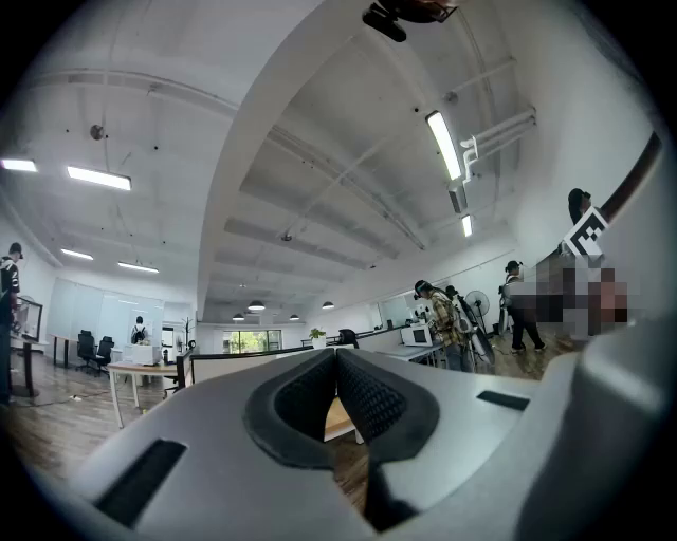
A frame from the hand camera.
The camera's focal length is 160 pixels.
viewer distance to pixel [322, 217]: 3.41 metres.
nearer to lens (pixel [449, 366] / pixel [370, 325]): Pixel [449, 366].
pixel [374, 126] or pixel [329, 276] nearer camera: Pixel [374, 126].
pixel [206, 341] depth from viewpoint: 4.53 metres.
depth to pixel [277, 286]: 5.91 metres.
